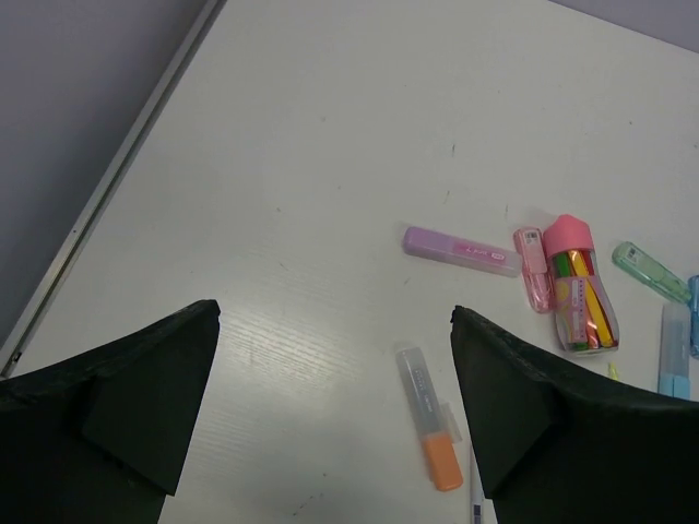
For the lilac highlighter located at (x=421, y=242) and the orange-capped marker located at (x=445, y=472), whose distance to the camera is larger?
the lilac highlighter
